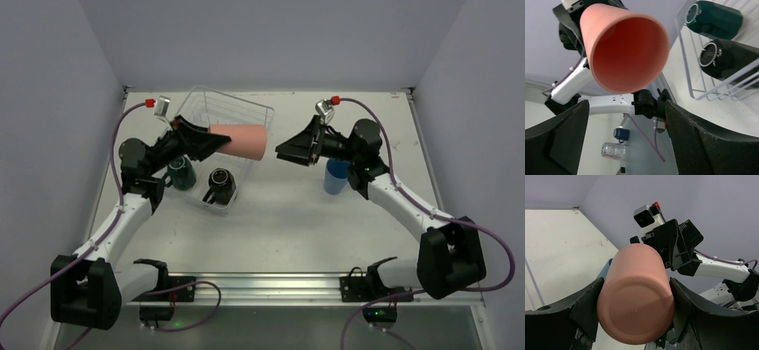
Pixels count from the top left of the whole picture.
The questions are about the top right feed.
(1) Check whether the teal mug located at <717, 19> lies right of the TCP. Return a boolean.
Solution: True
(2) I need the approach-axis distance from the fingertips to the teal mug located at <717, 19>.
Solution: 25.2 cm.
